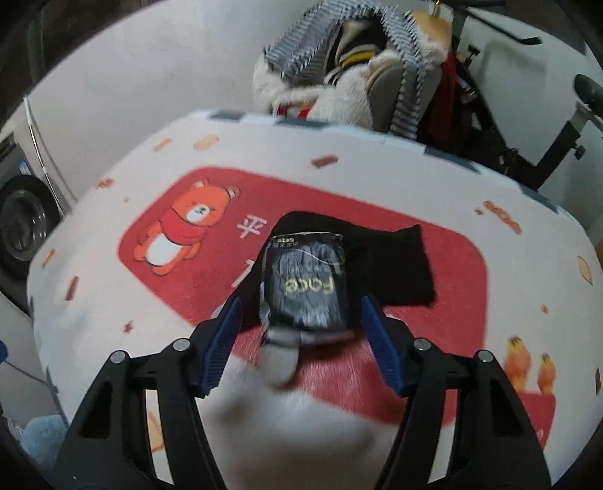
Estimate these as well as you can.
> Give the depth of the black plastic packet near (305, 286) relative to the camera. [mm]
124
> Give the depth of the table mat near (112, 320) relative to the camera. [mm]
154
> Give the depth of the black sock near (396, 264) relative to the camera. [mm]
166
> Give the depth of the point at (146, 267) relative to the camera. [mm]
191
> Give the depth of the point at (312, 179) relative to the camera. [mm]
257
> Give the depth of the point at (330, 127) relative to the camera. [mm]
353
